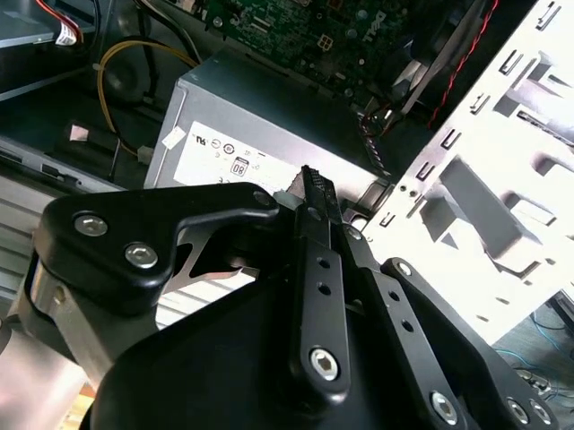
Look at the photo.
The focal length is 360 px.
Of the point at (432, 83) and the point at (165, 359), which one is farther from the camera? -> point at (432, 83)
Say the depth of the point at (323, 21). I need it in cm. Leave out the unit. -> 29.8
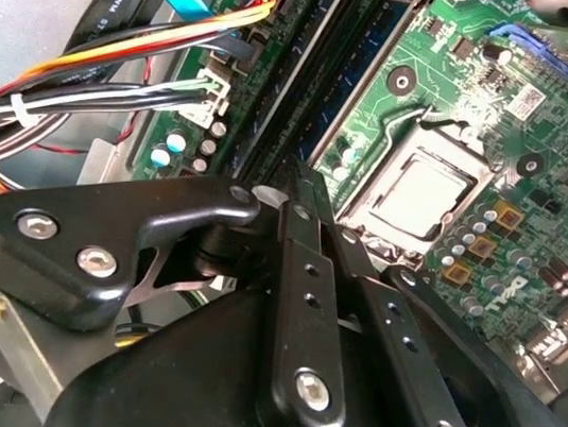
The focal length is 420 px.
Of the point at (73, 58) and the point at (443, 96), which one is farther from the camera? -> point at (443, 96)
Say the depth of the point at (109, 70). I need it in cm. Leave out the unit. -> 12.0
